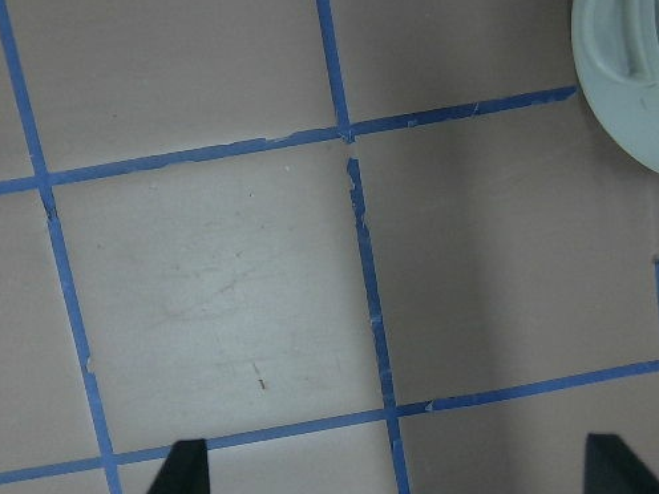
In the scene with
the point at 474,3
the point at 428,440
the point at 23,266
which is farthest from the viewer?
the point at 428,440

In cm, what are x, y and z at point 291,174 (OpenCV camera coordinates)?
(-3.0, -5.7, 48.5)

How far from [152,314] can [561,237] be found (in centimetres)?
33.9

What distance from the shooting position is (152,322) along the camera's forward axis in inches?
19.93

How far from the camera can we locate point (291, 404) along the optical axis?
0.521 metres

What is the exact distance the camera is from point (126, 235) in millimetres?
493

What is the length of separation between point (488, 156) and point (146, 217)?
0.903ft

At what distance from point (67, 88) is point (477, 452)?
0.448m

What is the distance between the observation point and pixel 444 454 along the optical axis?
1.746ft

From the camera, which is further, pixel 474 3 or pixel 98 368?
pixel 98 368

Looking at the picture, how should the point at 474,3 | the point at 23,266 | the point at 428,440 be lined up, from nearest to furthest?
1. the point at 474,3
2. the point at 23,266
3. the point at 428,440

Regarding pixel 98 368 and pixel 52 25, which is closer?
pixel 52 25

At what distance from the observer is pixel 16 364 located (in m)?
0.512

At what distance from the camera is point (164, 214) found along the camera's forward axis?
490mm

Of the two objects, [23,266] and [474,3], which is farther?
[23,266]

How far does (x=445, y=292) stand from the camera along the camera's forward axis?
19.89 inches

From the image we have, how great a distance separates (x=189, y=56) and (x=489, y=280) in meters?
0.297

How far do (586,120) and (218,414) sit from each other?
385mm

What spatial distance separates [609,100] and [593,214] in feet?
0.369

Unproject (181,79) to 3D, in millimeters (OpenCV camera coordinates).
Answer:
(-113, -129, 471)

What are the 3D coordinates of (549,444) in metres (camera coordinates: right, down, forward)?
(0.190, 0.171, 0.532)

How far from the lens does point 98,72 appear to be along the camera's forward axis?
1.539 ft

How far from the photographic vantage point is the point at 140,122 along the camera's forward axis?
0.476 m
